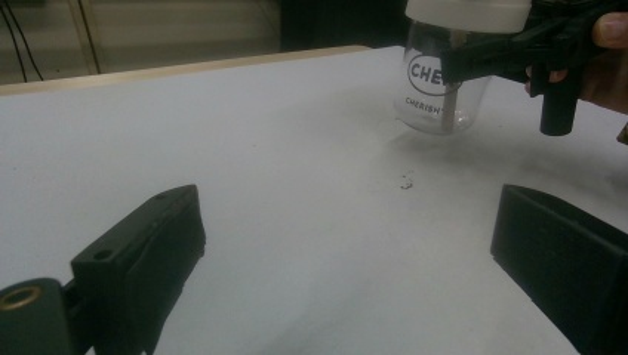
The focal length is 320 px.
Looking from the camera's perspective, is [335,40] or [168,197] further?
[335,40]

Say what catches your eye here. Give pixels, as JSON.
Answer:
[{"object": "clear glass jar", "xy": [443, 89]}]

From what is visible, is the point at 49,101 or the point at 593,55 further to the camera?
the point at 49,101

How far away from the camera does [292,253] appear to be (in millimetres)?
185

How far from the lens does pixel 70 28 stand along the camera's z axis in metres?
1.16

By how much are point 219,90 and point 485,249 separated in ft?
1.01

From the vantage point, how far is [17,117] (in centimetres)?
27.5

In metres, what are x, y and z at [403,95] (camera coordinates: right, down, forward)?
(0.074, -0.068, 0.266)

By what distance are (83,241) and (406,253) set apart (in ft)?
0.60

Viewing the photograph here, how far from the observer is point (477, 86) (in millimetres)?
247

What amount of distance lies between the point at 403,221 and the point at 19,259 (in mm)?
219

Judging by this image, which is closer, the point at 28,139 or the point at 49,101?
the point at 28,139

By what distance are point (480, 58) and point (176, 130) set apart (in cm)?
24.6

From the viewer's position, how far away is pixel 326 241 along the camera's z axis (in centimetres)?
19.6

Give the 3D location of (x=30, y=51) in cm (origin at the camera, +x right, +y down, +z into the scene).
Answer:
(-98.0, -43.9, 110.3)

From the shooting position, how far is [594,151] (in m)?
0.35

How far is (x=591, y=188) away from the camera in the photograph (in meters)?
0.28

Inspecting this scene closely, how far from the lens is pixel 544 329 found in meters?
0.16
